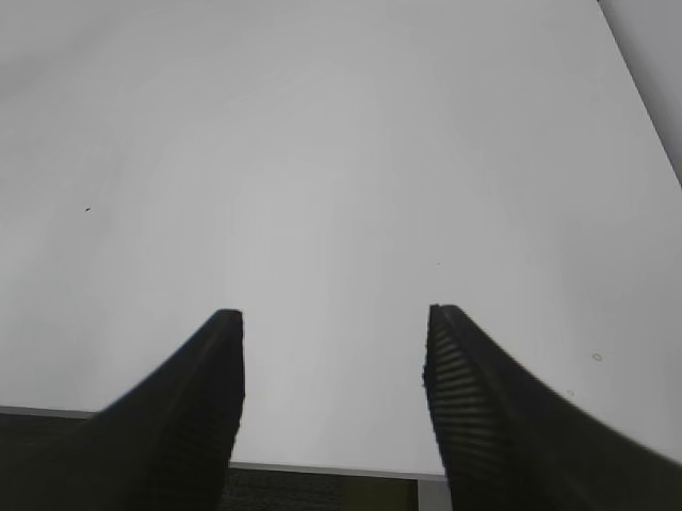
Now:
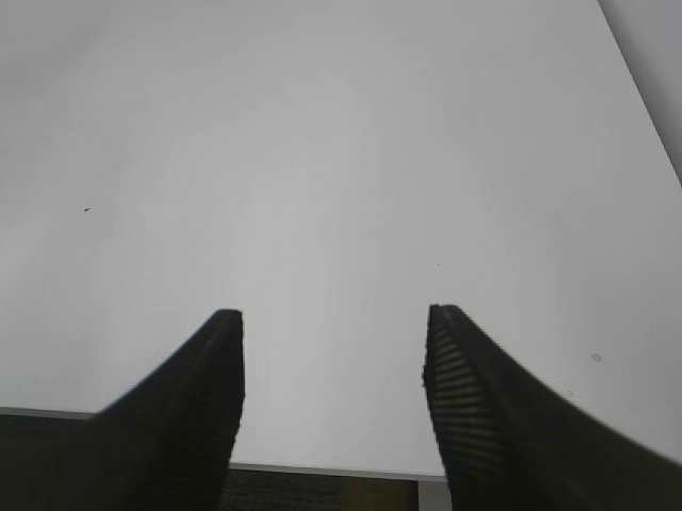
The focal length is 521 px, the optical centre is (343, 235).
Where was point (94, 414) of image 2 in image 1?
[94, 413]
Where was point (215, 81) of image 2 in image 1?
[216, 81]
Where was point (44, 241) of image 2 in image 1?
[45, 240]
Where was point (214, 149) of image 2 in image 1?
[215, 149]
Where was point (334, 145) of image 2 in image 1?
[334, 145]
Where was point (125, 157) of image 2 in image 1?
[126, 156]
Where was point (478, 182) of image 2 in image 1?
[479, 183]
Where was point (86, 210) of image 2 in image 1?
[87, 210]
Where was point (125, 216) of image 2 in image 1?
[125, 216]
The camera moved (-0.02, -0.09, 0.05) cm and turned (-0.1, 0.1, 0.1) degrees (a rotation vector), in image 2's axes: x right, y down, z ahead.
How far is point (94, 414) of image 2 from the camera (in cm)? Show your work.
Same point in image 1: (94, 413)
Lens distortion: small
With the camera's turn undone = (94, 413) rotated by (0.1, -0.1, -0.1) degrees = (93, 413)
Shift in x = 93 - 94 = -1 px, too small to triangulate
Depth ~ 34.3 cm
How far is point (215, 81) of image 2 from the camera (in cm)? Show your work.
Same point in image 1: (216, 81)
Lens distortion: small
With the camera's turn undone = (216, 81) rotated by (0.1, -0.1, -0.1) degrees = (215, 80)
Shift in y = 80 - 81 = -1 px, too small to triangulate
Depth ~ 53.8 cm
